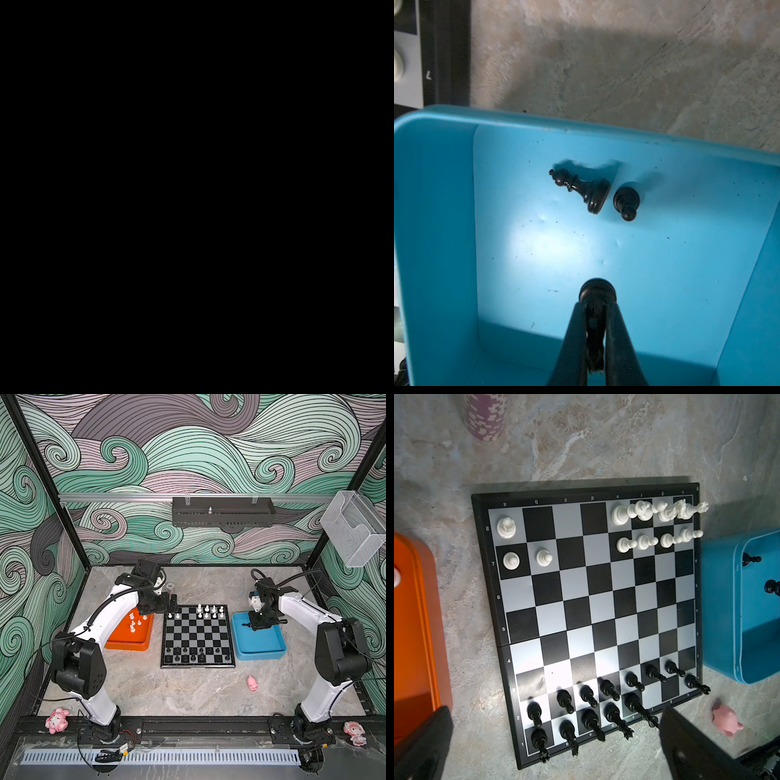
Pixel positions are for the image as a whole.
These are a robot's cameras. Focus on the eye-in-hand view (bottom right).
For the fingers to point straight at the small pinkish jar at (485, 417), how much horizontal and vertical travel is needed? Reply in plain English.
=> Move 5.5 centimetres to the left and 12.8 centimetres up to align with the small pinkish jar at (485, 417).
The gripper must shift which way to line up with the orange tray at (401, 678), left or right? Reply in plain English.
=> Easy: left.
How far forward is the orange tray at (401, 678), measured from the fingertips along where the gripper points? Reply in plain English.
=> Roughly 9.5 centimetres.
